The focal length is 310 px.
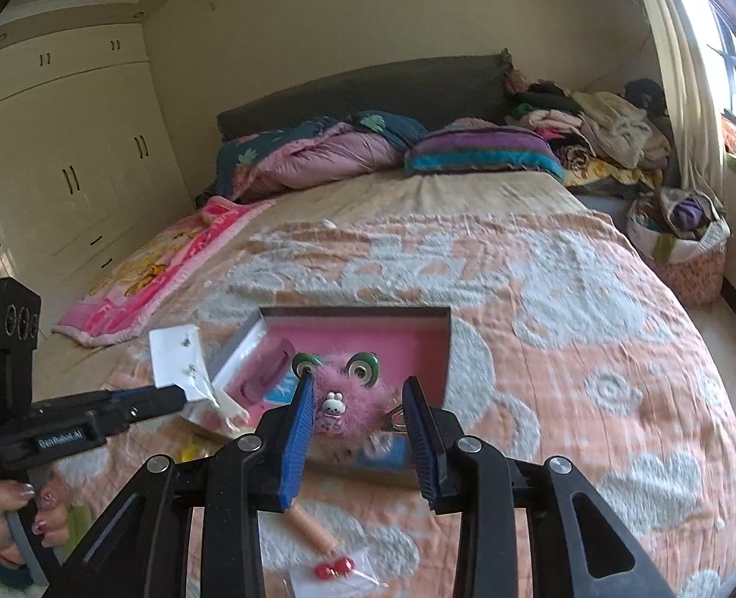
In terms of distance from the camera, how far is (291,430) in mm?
82

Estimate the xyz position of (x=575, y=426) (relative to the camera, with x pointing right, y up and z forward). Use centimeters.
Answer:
(21.0, -12.5, 24.2)

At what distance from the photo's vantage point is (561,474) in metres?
0.060

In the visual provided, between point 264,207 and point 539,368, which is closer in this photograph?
point 539,368

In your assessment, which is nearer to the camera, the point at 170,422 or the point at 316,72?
the point at 170,422

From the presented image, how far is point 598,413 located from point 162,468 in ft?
1.171

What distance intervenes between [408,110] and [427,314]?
5.781 ft

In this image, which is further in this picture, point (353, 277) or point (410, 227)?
point (410, 227)

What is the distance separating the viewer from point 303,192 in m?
1.316

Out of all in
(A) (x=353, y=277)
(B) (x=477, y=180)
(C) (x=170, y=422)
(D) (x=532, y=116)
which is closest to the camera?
(C) (x=170, y=422)

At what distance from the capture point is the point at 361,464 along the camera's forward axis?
0.248 meters

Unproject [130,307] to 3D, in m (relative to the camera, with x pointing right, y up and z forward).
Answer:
(-0.642, -0.017, 0.664)

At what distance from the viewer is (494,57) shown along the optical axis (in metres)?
1.430

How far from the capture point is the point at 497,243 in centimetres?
58.6

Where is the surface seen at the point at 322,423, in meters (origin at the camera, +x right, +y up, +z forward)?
(-0.017, -0.046, 0.108)

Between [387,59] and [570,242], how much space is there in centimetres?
192.3

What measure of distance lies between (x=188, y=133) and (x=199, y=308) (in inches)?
99.46

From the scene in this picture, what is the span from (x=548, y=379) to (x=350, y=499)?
24.6cm

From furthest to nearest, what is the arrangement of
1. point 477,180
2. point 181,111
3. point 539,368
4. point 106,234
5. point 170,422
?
point 181,111 > point 106,234 > point 477,180 > point 170,422 > point 539,368

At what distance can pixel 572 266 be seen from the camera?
18.41 inches

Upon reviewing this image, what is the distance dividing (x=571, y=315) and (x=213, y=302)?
2.179 feet

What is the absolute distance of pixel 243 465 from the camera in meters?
0.066

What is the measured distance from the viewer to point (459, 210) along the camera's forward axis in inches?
30.31
